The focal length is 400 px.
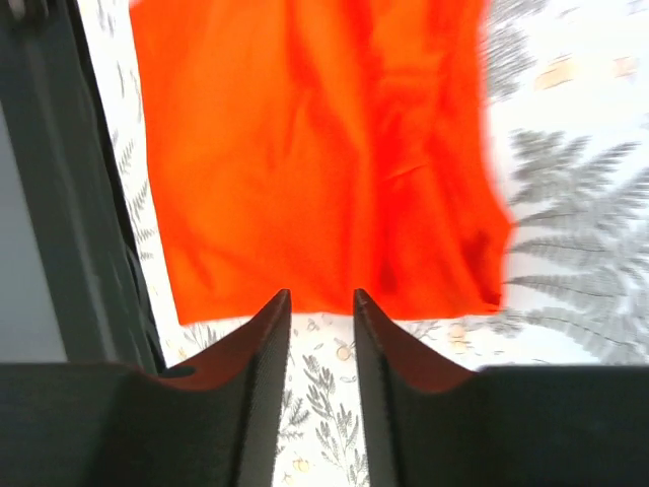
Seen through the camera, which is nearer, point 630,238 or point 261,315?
point 261,315

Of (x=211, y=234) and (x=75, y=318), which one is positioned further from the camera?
(x=75, y=318)

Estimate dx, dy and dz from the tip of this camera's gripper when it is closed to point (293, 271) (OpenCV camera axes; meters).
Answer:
(-0.017, -0.005, 0.085)

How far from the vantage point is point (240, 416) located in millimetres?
61

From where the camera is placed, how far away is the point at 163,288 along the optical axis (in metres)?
0.33

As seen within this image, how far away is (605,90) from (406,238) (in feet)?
0.39

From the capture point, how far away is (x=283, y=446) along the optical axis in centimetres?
30.1

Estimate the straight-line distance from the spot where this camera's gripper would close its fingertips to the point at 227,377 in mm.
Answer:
81

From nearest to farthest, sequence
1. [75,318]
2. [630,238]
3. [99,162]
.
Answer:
[630,238] < [99,162] < [75,318]

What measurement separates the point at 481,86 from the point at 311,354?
198 mm

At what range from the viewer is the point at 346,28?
212 millimetres

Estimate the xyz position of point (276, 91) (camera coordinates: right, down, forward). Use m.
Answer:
(-0.028, -0.090, 0.230)

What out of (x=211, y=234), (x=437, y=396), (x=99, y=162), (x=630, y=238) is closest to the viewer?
(x=437, y=396)

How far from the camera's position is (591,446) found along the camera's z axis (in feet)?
0.10

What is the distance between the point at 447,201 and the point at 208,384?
0.18 metres

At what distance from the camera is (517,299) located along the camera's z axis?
22.0cm

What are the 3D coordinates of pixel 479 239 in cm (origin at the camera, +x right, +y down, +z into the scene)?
(8.1, -0.4, 21.0)

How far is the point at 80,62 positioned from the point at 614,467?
0.42 m

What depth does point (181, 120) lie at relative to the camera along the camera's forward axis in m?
0.26

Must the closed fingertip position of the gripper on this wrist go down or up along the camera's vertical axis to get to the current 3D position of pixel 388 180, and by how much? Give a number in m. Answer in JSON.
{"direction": "up", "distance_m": 0.057}

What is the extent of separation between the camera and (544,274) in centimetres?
21.3

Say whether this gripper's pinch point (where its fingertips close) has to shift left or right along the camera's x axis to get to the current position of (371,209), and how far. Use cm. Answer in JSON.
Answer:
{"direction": "right", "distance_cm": 2.6}

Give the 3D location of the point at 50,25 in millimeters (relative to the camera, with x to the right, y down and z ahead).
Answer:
(-241, -195, 346)

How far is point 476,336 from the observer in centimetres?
23.2

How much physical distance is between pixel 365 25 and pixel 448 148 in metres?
0.08

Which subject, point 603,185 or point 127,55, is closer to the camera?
point 603,185

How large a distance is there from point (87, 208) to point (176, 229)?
15.0 centimetres
